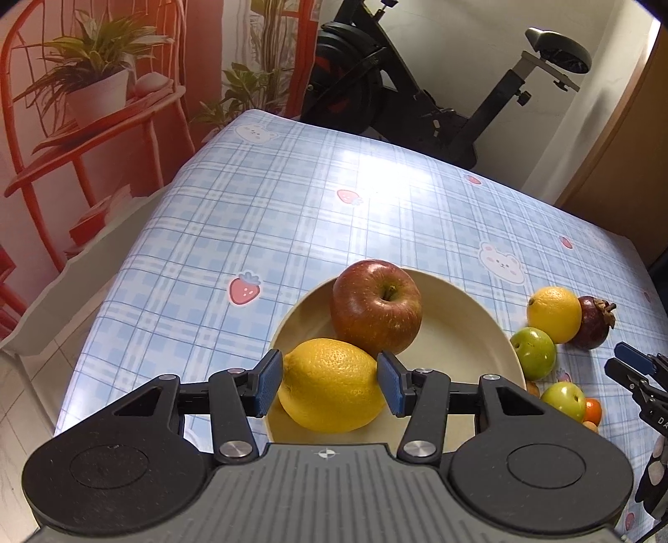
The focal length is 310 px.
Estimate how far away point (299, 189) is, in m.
0.326
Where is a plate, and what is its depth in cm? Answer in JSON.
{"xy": [472, 330], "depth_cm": 23.6}
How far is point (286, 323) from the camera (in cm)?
20.1
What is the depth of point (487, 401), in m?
0.074
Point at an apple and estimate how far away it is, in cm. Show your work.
Pixel: (376, 305)
Edges: (333, 284), (419, 329)
Span in pixels = sqrt((419 - 333)**2 + (329 - 284)**2) = 97 px
Real span ~ 6.2 cm
Depth = focal length * real span / span in pixels = 310 * 6.2 / 97 = 19.8 cm
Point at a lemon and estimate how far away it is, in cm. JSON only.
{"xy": [332, 384], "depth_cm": 14.2}
